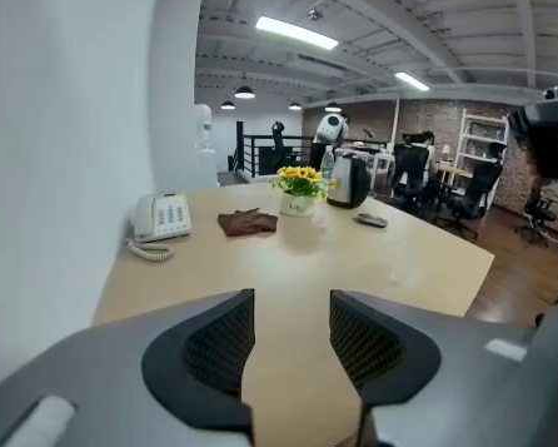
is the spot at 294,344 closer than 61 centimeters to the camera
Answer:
Yes.
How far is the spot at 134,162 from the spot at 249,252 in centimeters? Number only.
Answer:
61.1
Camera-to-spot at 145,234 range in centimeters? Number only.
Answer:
46.3
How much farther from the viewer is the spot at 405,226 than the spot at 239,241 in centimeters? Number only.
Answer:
8.7
